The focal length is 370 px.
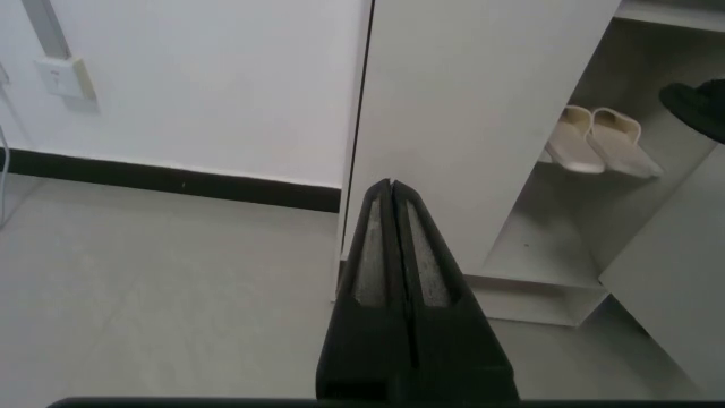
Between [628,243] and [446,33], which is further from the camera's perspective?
[628,243]

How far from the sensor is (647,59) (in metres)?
0.616

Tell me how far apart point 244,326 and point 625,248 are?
2.182 ft

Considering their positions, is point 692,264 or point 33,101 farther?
point 33,101

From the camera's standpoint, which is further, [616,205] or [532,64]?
[616,205]

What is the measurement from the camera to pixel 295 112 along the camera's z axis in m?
0.739

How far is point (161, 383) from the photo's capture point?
0.599 metres

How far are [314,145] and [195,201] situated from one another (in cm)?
31.5

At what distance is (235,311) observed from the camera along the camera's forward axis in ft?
2.251

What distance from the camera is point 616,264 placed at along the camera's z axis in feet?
2.039

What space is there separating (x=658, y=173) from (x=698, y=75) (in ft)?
0.469

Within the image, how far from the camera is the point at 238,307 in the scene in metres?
0.693

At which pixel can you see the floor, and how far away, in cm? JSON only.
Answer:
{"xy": [159, 296], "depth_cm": 69.3}

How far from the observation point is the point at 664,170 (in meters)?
0.561

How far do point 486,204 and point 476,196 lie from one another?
2.3cm

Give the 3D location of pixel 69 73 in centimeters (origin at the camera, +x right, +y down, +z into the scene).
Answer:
(-54.1, -25.2, 68.4)

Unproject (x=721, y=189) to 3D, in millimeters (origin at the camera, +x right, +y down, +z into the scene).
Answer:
(467, -24, 475)

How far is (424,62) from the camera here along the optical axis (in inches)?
15.49
